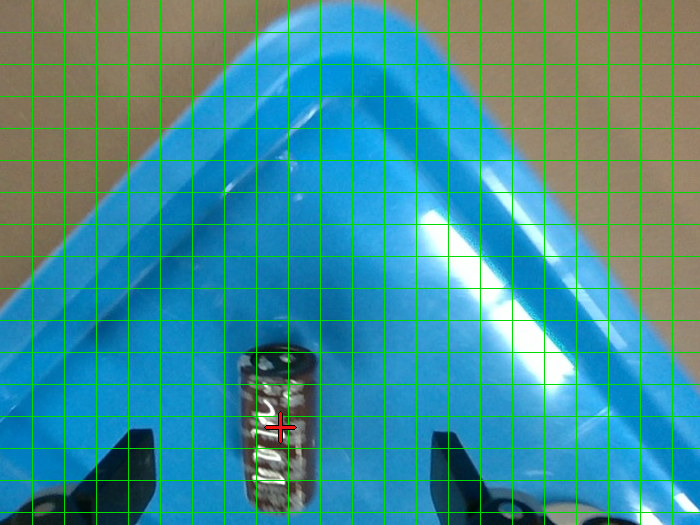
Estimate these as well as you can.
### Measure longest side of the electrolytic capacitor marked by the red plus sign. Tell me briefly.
Estimated 7.1 cm.

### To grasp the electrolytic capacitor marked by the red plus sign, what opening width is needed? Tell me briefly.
About 2.9 cm, judging by the image.

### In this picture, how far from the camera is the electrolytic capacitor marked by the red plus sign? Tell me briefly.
Roughly 17.9 cm from the viewpoint.

